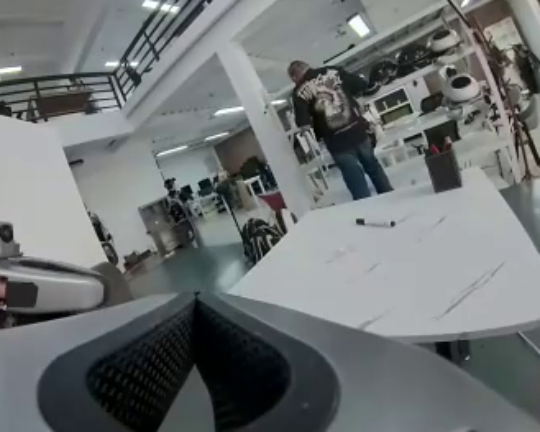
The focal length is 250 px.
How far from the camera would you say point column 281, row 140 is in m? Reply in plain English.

That's 2.56 m.

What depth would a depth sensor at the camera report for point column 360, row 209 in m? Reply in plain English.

It's 0.94 m away.

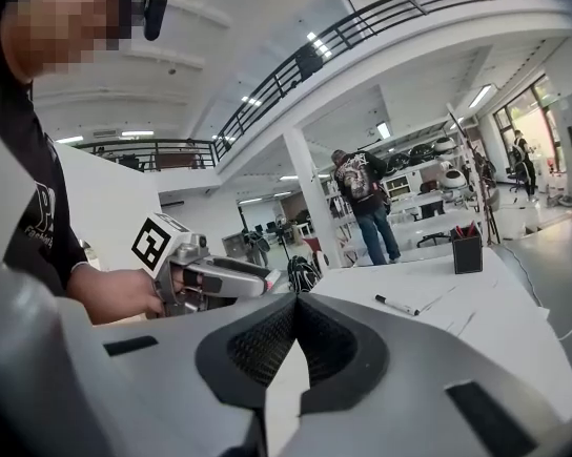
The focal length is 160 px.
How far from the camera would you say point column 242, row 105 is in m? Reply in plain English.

That's 2.89 m.

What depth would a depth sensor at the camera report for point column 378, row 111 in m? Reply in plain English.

It's 2.52 m away.

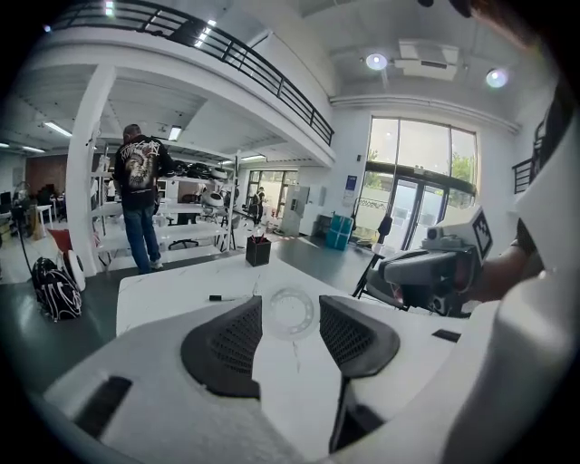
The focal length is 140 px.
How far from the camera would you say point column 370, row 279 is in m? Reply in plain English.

That's 1.05 m.

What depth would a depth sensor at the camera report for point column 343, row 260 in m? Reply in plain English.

It's 2.90 m away.

